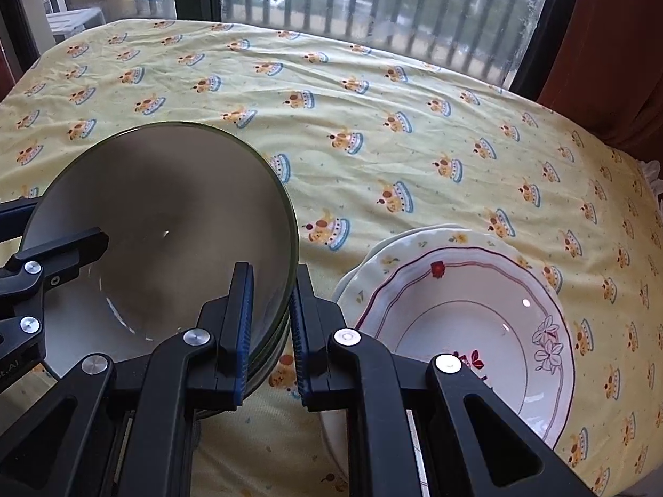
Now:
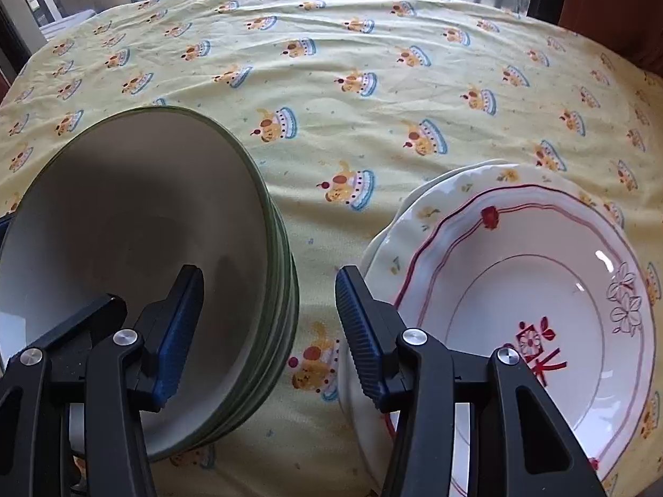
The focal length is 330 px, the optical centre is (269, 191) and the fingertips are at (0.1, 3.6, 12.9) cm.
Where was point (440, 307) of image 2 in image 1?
[391, 332]
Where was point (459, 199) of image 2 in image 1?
[415, 252]
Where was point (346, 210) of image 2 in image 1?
[324, 250]
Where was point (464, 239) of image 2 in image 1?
[415, 283]
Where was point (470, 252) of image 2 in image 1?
[418, 293]
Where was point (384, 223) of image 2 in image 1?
[354, 264]
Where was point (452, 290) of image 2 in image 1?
[401, 321]
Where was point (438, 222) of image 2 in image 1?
[396, 268]
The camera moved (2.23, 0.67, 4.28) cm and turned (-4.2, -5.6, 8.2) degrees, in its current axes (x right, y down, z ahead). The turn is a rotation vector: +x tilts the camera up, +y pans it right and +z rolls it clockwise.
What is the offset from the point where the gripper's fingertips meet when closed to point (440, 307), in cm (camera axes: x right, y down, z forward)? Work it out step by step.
Match in image 1: (391, 332)
Lens distortion: too large to triangulate
Depth by eye ≈ 12.1 cm
Right of the camera ≈ 7.3 cm
Down from the camera ≈ 4.9 cm
From the fingertips = (right, down, depth) − fingertips = (7.3, 4.9, 12.1) − (0.1, 3.6, 12.9) = (7.2, 1.3, -0.8) cm
Between the fingers? no
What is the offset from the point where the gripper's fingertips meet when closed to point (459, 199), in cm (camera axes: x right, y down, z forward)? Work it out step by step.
Match in image 1: (415, 252)
Lens distortion: too large to triangulate
Depth by eye ≈ 14.4 cm
Right of the camera ≈ 9.4 cm
Down from the camera ≈ 0.4 cm
From the fingertips = (right, down, depth) − fingertips = (9.4, 0.4, 14.4) − (0.1, 3.6, 12.9) = (9.3, -3.2, 1.5) cm
Between the fingers? no
